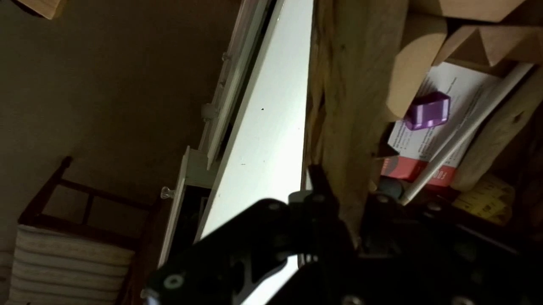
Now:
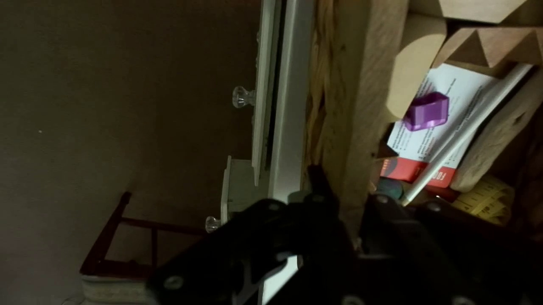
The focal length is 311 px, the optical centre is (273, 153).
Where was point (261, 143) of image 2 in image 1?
[217, 142]
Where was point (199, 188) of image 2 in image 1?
[141, 165]
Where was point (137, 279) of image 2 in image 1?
[71, 235]
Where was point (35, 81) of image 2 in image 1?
out of view
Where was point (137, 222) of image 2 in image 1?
[75, 186]
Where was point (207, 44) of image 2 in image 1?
[176, 43]
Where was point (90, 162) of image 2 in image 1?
[36, 122]
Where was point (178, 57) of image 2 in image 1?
[147, 48]
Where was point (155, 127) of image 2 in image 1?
[111, 103]
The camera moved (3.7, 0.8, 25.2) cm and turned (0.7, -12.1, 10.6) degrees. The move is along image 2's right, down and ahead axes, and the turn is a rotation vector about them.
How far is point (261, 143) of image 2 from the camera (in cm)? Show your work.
In image 1: (217, 142)
Lens distortion: small
Corrected for the turn = (217, 142) rotated by (-0.7, 12.1, -10.6) degrees = (282, 150)
Shift in x = 282 − 261 = 21 px
Pixels from centre = 282 − 273 = 9 px
Depth = (focal length × move right − pixels from centre × move ahead) ÷ shift = (311 × 3.7 − 9 × 25.2) ÷ 21 = (1150.7 − 226.8) ÷ 21 = 923.9 ÷ 21 = 44.0 cm
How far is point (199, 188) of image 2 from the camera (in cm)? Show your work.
In image 1: (141, 165)
Lens distortion: small
Corrected for the turn = (141, 165) rotated by (-0.7, 12.1, -10.6) degrees = (217, 185)
Shift in x = 217 − 199 = 18 px
Pixels from centre = 217 − 273 = -56 px
Depth = (focal length × move right − pixels from centre × move ahead) ÷ shift = (311 × 3.7 − (-56) × 25.2) ÷ 18 = (1150.7 − (-1411.2)) ÷ 18 = 2561.9 ÷ 18 = 142.3 cm
